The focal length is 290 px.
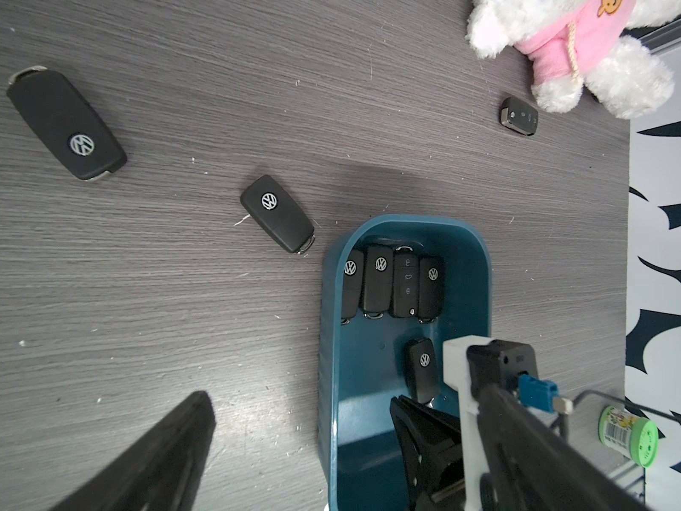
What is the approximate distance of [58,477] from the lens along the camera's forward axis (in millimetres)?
198

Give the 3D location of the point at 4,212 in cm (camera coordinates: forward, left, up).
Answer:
(18.2, 21.5, 2.6)

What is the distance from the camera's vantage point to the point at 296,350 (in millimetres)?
266

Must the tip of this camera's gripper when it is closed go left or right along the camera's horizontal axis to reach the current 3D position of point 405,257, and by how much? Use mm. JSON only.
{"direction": "right", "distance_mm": 64}

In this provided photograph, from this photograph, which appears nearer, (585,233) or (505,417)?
(505,417)

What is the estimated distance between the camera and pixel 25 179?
18.5cm

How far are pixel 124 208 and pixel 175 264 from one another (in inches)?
2.02

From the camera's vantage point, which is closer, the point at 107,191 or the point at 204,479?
the point at 107,191

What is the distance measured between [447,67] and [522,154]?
162 millimetres

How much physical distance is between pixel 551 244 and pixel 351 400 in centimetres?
37.2

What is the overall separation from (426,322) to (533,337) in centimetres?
22.0

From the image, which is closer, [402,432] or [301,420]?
[402,432]

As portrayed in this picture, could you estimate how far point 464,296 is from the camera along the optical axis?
28.8 centimetres

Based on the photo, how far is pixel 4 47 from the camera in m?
0.179

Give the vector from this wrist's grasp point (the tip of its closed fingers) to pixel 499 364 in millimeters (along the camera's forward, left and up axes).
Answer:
(63, -88, -9)

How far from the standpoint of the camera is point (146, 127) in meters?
0.212

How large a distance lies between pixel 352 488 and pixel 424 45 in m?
0.437

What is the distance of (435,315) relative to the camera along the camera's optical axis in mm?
301

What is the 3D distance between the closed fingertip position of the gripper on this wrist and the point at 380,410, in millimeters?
233

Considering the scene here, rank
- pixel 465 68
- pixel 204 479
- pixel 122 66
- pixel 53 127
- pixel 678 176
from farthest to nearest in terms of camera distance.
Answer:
pixel 678 176, pixel 465 68, pixel 204 479, pixel 122 66, pixel 53 127

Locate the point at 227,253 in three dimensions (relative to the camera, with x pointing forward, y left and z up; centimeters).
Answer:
(23.8, 9.5, 0.2)

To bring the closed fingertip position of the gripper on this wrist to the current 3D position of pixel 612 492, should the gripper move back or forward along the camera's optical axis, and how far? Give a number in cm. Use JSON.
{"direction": "back", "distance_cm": 3.9}

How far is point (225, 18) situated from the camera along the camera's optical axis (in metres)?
0.232

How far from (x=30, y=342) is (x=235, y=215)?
0.152 metres

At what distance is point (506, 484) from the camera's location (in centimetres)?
8.6

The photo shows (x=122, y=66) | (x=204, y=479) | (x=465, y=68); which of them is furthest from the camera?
(x=465, y=68)

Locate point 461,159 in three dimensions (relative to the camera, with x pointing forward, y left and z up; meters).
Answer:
(0.348, -0.149, 0.112)
